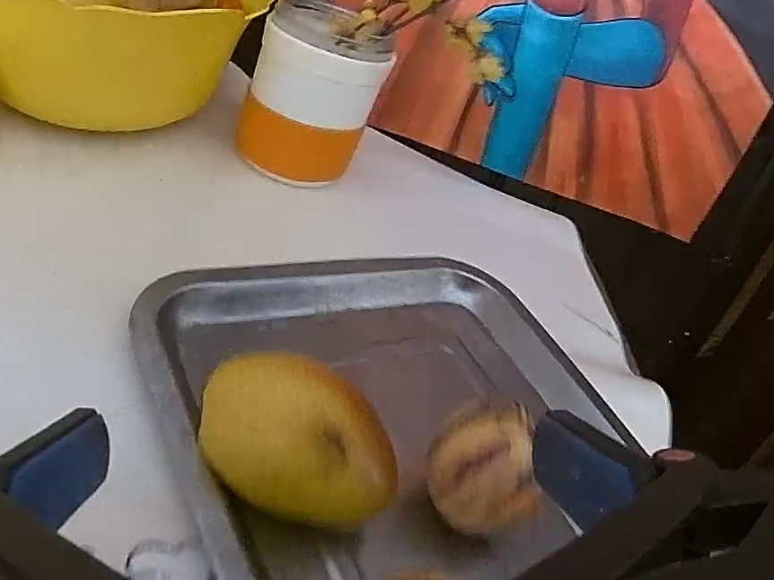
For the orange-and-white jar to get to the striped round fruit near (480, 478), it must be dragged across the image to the right.
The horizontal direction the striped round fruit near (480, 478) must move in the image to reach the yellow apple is left.
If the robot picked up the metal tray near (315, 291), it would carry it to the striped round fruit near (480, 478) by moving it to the right in the frame.
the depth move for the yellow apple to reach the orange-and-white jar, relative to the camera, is farther
